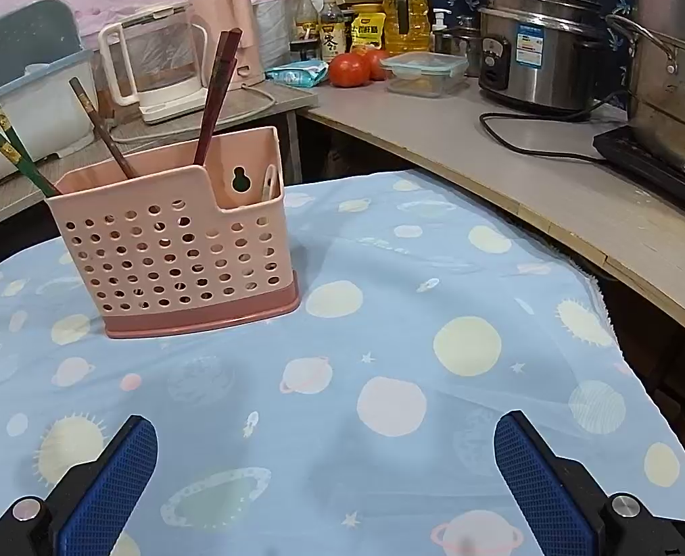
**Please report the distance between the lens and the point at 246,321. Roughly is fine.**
35 centimeters.

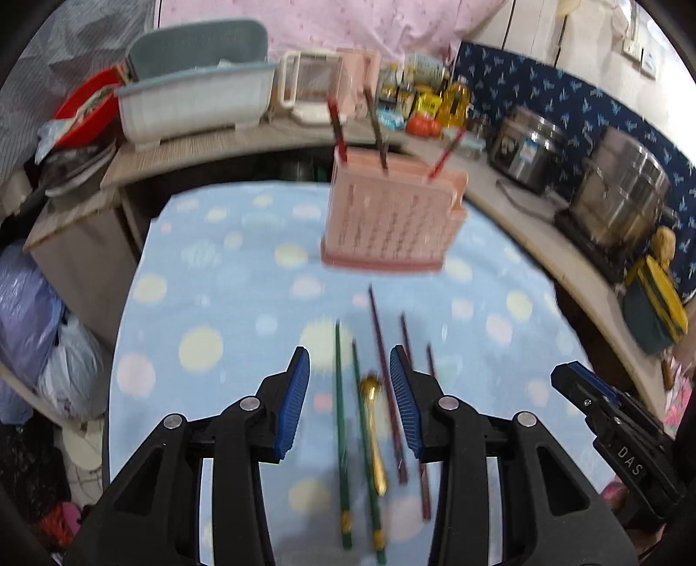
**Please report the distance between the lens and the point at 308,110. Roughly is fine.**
63 centimeters.

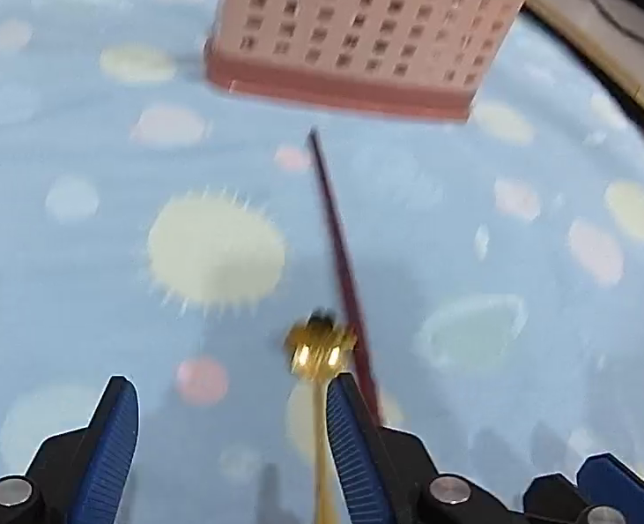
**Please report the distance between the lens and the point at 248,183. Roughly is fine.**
27 centimeters.

